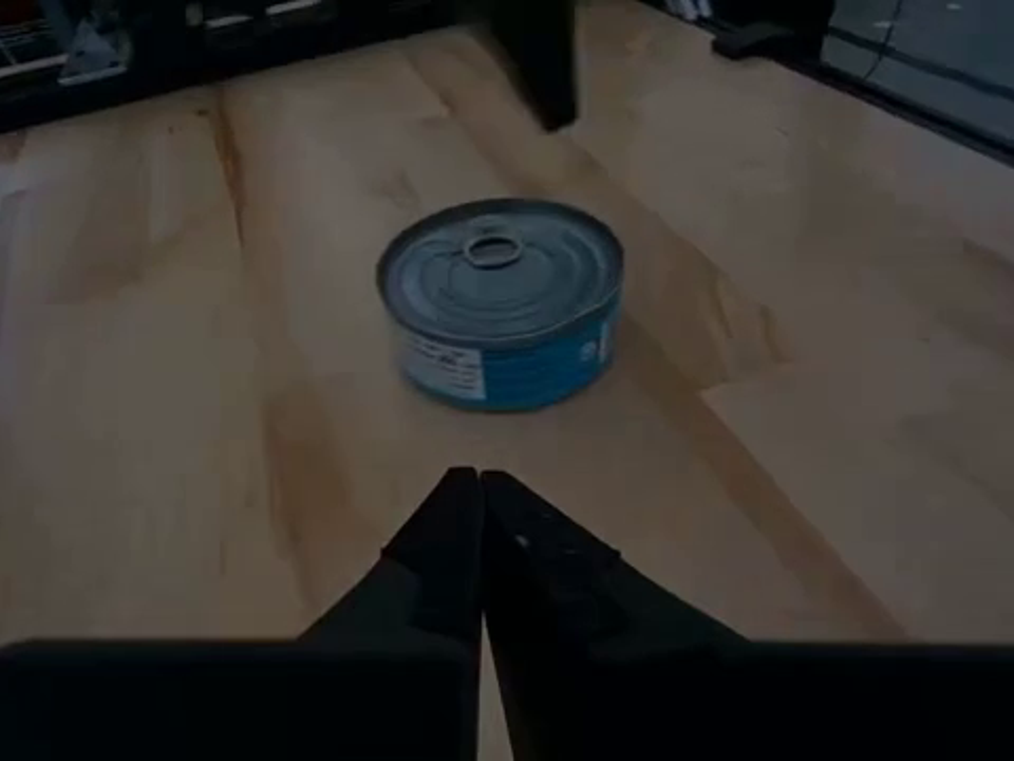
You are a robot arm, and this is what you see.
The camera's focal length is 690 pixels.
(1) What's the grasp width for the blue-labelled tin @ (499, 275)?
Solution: Looks like 2.9 inches.
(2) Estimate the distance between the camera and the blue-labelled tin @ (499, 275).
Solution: Maybe 9.0 inches.
